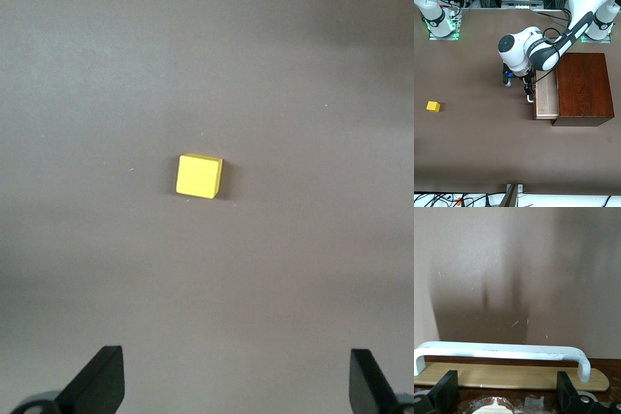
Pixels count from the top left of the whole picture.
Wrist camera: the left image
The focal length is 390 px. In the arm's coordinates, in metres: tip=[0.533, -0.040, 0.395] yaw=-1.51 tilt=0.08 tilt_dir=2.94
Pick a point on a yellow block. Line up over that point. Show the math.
Yellow block: at (199, 175)
Going straight down, the gripper lands at: (261, 205)
Error right in the picture ≈ -0.077 m
Error up in the picture ≈ 0.049 m
Picture right, in the arm's axes = (cos(yaw), sin(yaw)) = (cos(-1.51), sin(-1.51)) = (0.061, -0.998)
Picture up, in the arm's axes = (-sin(yaw), cos(yaw)) = (0.998, 0.061)
Move = error right × picture right + error up × picture up = -0.077 × (0.061, -0.998) + 0.049 × (0.998, 0.061) = (0.044, 0.080) m
Target = tip + move = (0.533, -0.040) + (0.044, 0.080) = (0.577, 0.040) m
Length of the move = √(0.044² + 0.080²) = 0.091 m
Already lined up (within 0.02 m)? 0.091 ≥ 0.02, so no
